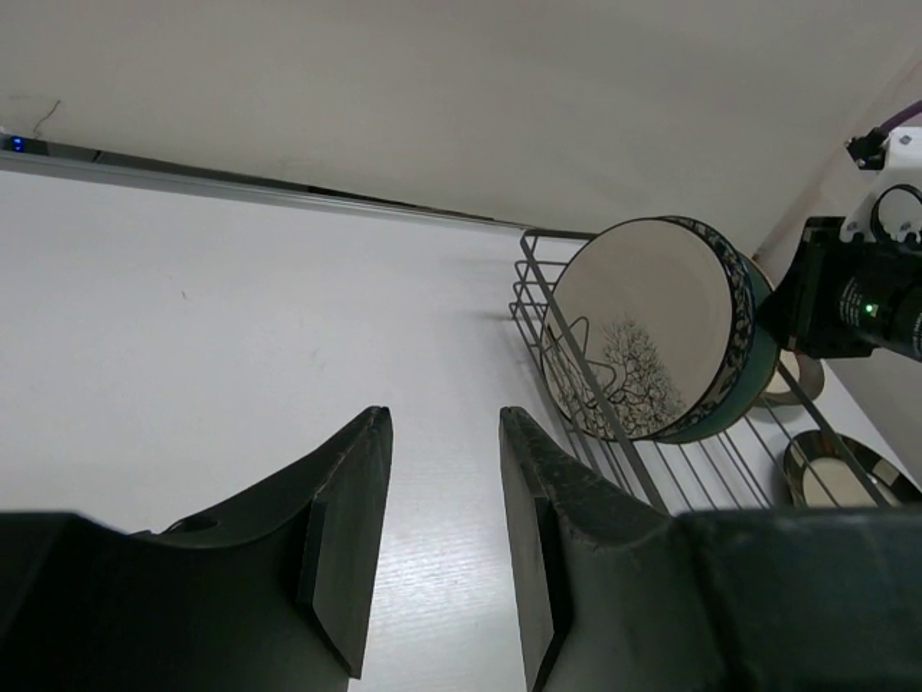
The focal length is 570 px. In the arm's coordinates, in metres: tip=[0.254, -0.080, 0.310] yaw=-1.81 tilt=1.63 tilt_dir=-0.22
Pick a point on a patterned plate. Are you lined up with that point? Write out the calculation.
Patterned plate: at (654, 299)
Spot straight below the gripper: (309, 680)
Error right in the picture: about 0.237 m
Error up in the picture: about 0.289 m
Picture right, in the arm's axes = (cos(yaw), sin(yaw)) = (cos(-1.81), sin(-1.81)) = (-0.237, -0.972)
Picture up, in the arm's axes = (-sin(yaw), cos(yaw)) = (0.972, -0.237)
Move = error right * picture right + error up * picture up = 0.237 * (-0.237, -0.972) + 0.289 * (0.972, -0.237) = (0.225, -0.299) m
Target = tip + move = (0.254, -0.080) + (0.225, -0.299) = (0.479, -0.379) m
Distance to move = sqrt(0.225^2 + (-0.299)^2) = 0.374 m
Lined up (within 0.02 m)? 0.374 >= 0.02, so no
